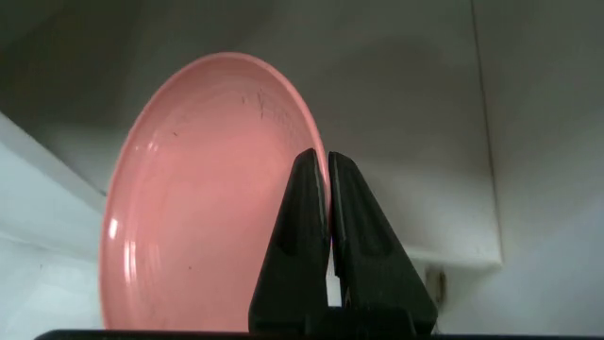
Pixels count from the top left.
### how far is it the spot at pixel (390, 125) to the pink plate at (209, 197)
25.6 centimeters.

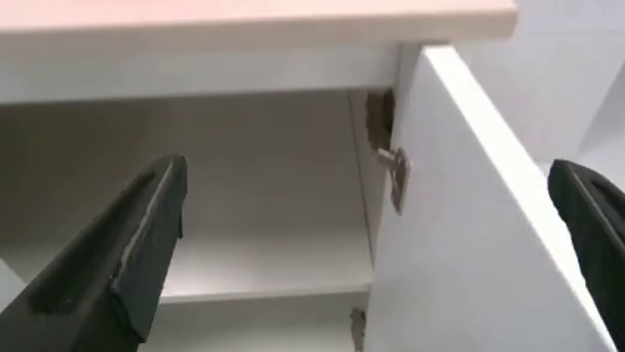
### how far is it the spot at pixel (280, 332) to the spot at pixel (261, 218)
27.2 centimeters.

